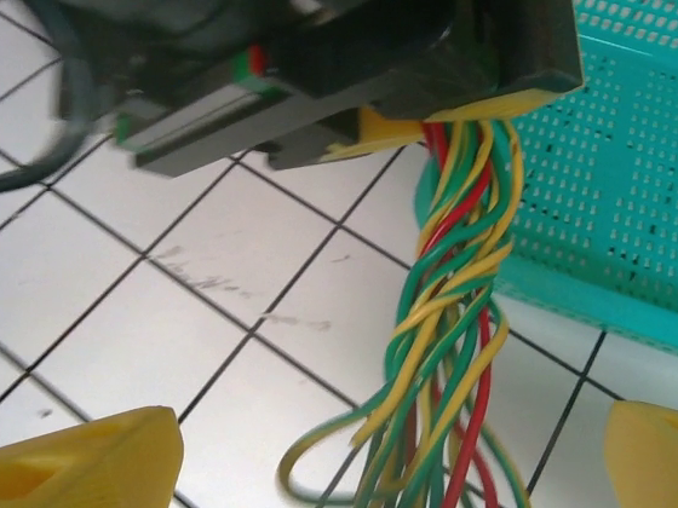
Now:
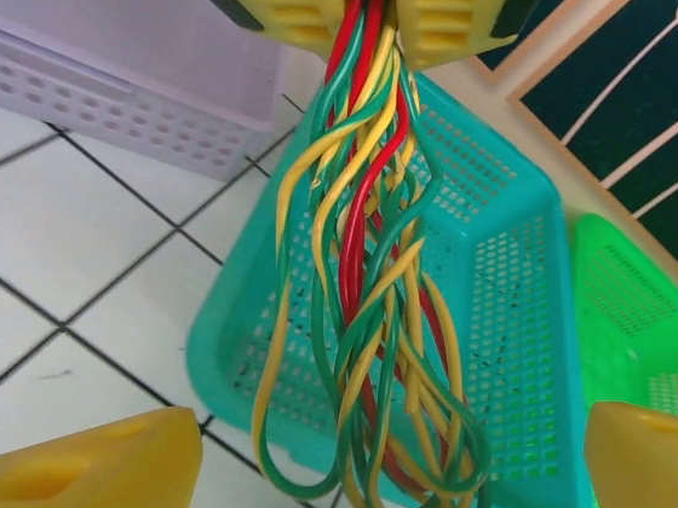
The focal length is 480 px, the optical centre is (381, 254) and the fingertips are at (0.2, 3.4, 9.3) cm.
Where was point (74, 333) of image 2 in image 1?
[347, 228]
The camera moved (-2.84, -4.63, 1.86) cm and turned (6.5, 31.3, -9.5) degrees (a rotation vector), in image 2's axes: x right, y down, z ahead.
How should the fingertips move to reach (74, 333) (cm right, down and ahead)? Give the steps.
In image 1: (347, 228)
Lens distortion: small
With the camera's turn undone = (347, 228) rotated by (-6.5, -31.3, 9.5) degrees = (43, 252)
Parallax in y = 252 - 333 = -81 px
Pixels from centre = 252 - 254 = -2 px
Depth = (focal length × move down - pixels from centre × move ahead) / parallax = (480 × (-4.63) - (-2) × 1.86) / (-81) = (-2222.4 - (-3.72)) / (-81) = -2218.68 / (-81) = 27.4 cm
Right of the camera ≈ -17.7 cm
Down from the camera ≈ 4.6 cm
From the fingertips = (right, down, depth) - fingertips = (-17.7, 4.6, 27.4) - (0.2, 3.4, 9.3) = (-17.9, 1.2, 18.1) cm
Would closing now pinch that exact spot? no
